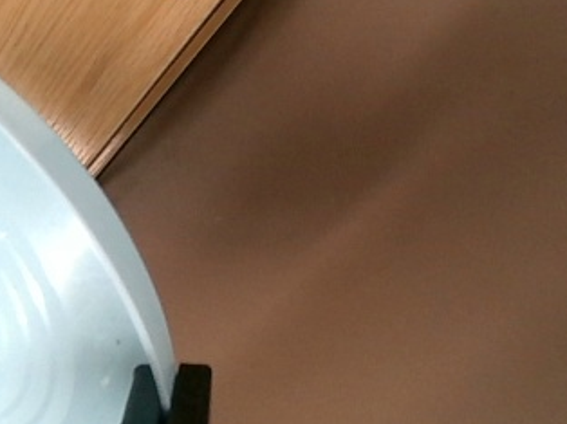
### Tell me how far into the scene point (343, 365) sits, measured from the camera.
about 517 millimetres

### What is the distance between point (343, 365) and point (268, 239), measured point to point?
about 113 millimetres

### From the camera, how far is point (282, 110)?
about 428 millimetres

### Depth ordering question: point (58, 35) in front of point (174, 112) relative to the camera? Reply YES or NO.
YES

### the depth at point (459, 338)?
about 486 millimetres

